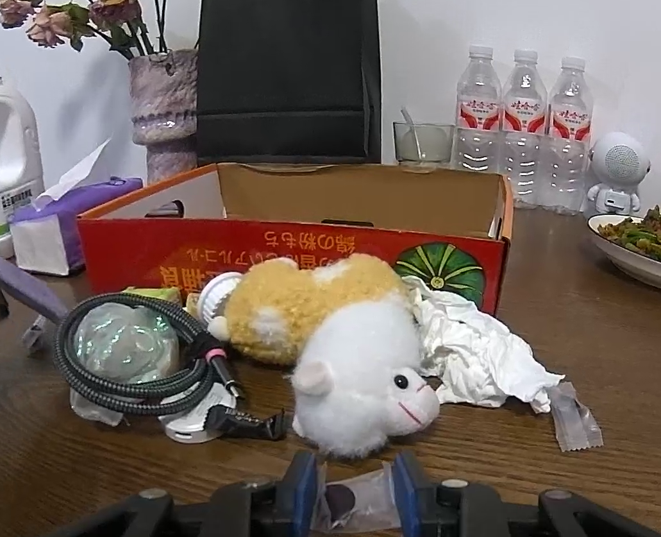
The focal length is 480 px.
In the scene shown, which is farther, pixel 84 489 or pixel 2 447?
pixel 2 447

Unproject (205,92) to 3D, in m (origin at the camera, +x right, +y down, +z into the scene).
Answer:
(-0.185, -0.267, 0.661)

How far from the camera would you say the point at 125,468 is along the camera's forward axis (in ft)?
0.643

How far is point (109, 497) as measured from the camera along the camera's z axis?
0.178 m

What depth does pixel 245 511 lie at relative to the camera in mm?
77

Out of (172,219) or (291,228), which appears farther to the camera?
(172,219)

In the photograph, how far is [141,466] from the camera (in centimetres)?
19.8

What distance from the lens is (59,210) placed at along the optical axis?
41.9 centimetres

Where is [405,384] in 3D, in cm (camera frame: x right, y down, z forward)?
(3.2, 4.9, 19.5)

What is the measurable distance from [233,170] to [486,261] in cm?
37.3

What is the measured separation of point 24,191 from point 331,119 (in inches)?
16.71

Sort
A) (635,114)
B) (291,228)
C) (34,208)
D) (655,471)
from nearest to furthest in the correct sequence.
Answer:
1. (655,471)
2. (291,228)
3. (34,208)
4. (635,114)

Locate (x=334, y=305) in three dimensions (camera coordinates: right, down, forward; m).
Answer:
(0.002, 0.018, 0.238)

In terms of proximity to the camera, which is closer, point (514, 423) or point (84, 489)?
point (84, 489)

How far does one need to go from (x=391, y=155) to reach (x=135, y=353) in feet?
1.902

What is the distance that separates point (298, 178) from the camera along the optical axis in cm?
53.1

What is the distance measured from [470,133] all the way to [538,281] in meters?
0.308

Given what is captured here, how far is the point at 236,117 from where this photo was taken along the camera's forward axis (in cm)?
66.2

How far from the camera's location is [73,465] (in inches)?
7.70

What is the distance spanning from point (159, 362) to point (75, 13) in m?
0.705

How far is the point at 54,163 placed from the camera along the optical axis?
97.3 cm

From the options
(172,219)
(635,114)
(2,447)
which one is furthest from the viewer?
(635,114)

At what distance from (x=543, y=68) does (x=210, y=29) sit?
0.479 meters
